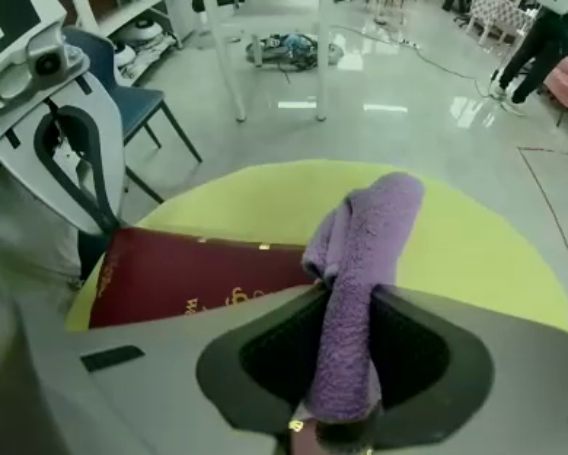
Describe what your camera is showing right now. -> A gripper holds a purple towel above a round yellow-green surface with a dark red item on it, in a room with a shiny floor, a blue chair and someone standing in the background.
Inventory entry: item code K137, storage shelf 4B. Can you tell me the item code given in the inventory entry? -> The item code is K137.
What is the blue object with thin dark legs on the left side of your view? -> A chair
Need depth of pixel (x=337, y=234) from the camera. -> 11.3 cm
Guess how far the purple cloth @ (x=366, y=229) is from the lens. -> 10.0 cm
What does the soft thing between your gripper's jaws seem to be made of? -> Fuzzy terry fabric
